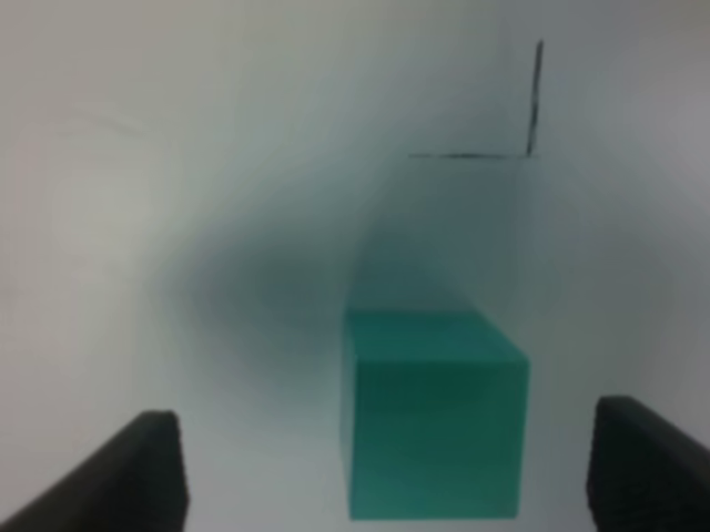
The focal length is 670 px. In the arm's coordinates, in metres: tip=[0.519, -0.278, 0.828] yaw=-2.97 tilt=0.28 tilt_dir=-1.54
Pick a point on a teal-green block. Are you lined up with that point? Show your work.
Teal-green block: pixel (435, 382)
Spot straight below the gripper: (360, 391)
Error right in the picture: about 0.016 m
Error up in the picture: about 0.001 m
Picture right, in the arm's axes = (cos(yaw), sin(yaw)) = (cos(-2.97), sin(-2.97)) = (-0.985, -0.171)
Picture up, in the arm's axes = (-sin(yaw), cos(yaw)) = (0.171, -0.985)
Move = error right * picture right + error up * picture up = 0.016 * (-0.985, -0.171) + 0.001 * (0.171, -0.985) = (-0.016, -0.004) m
New position = tip + move = (0.519, -0.278) + (-0.016, -0.004) = (0.503, -0.282) m
Length of the move = sqrt((-0.016)^2 + (-0.004)^2) = 0.016 m
Lined up (within 0.02 m)? 0.016 < 0.02, so yes
